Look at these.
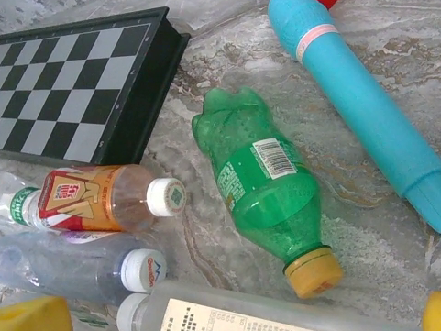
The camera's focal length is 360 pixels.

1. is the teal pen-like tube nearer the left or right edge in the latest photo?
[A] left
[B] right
B
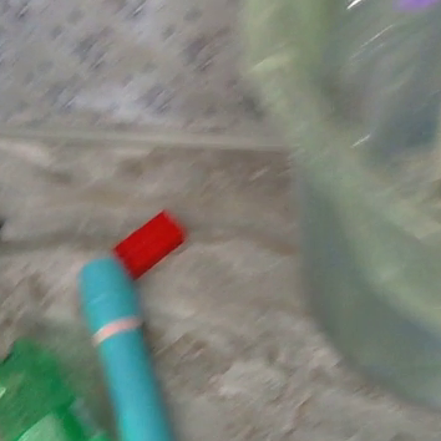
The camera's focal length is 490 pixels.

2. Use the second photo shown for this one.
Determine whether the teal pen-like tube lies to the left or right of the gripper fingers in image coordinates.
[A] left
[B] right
A
